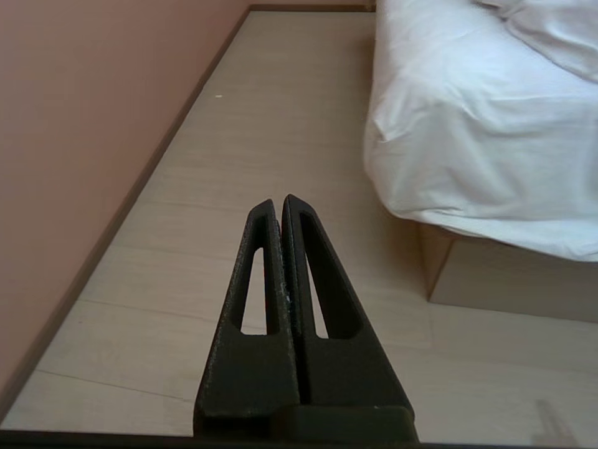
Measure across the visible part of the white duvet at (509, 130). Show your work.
Physical size ≈ 32.5 cm
Edges: (499, 240), (518, 40)
Apparent size = √((518 - 499)² + (240 - 40)²) = 201 px
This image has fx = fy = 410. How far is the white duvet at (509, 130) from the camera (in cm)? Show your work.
Depth = focal length × physical size / apparent size = 410 × 32.5 / 201 = 66.3 cm
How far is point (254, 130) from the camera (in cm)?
161.0
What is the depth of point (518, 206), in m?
0.68
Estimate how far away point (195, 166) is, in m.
1.45
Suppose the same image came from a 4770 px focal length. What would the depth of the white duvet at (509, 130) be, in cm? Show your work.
Depth = focal length × physical size / apparent size = 4770 × 32.5 / 201 = 771.3 cm
